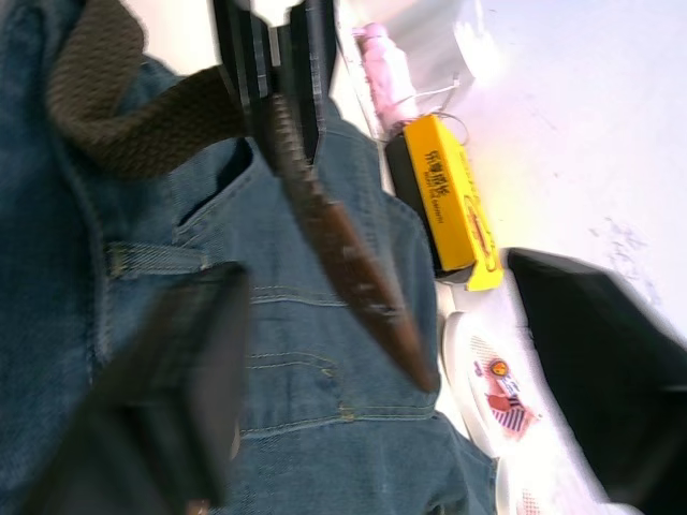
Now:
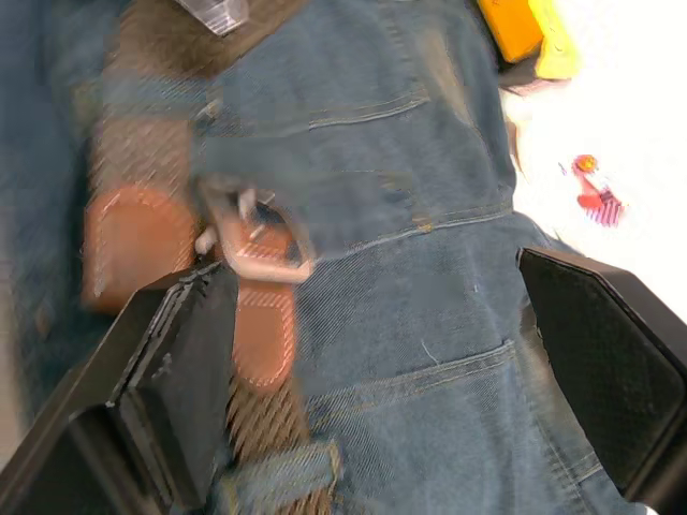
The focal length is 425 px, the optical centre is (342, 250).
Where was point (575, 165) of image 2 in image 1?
[490, 369]
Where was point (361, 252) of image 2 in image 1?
[285, 435]
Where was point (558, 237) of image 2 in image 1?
[470, 436]
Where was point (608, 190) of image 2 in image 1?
[516, 398]
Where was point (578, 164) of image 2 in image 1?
[492, 368]
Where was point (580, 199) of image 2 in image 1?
[490, 398]
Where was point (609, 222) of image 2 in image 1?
[515, 427]
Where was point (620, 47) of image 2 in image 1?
hidden
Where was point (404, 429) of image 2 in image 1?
out of view
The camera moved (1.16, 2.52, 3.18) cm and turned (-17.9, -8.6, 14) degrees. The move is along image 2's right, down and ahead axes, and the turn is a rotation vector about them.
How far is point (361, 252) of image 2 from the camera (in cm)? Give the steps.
Same point in image 1: (285, 435)
Lens distortion: small
With the camera's turn undone = (285, 435) rotated by (17.9, 8.6, -14) degrees = (378, 293)
Parallax in y = 293 − 252 = 41 px
Pixels from centre = 293 − 250 = 43 px
Depth = (focal length × move down − pixels from centre × move ahead) ÷ parallax = (425 × 2.52 − 43 × 3.18) ÷ 41 = (1071 − 136.74) ÷ 41 = 934.26 ÷ 41 = 22.8 cm
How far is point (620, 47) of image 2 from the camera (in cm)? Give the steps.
Same point in image 1: hidden, so can't triangulate
Depth ≈ 48.8 cm
